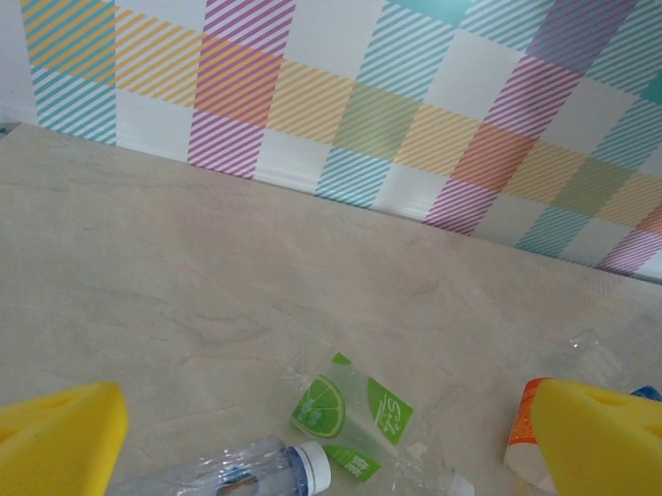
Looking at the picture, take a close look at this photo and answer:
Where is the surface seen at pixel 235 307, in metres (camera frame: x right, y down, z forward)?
(-0.086, 0.056, 0.391)

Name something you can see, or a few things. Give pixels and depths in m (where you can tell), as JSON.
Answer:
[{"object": "clear bottle", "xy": [260, 470]}, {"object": "crushed lime-label bottle", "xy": [357, 408], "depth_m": 0.289}]

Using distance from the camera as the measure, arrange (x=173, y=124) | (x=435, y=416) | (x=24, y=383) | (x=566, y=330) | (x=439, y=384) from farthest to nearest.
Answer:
(x=566, y=330), (x=173, y=124), (x=439, y=384), (x=435, y=416), (x=24, y=383)

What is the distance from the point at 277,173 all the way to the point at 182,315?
10.03 inches

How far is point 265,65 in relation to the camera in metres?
0.456

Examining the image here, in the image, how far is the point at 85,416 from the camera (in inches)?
3.08

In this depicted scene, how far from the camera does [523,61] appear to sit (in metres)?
0.469

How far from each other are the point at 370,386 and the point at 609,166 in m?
0.511

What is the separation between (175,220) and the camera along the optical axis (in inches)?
17.67

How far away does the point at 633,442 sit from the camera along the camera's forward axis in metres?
0.065

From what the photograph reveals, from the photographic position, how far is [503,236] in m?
0.652

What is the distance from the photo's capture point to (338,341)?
0.401 metres

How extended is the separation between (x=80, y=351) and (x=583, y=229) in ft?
2.321

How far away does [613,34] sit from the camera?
0.455 m

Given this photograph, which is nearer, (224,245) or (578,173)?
(224,245)

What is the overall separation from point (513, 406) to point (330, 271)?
238mm

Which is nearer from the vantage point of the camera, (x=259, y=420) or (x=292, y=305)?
(x=259, y=420)

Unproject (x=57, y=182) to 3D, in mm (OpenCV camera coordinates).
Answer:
(-288, -72, 433)
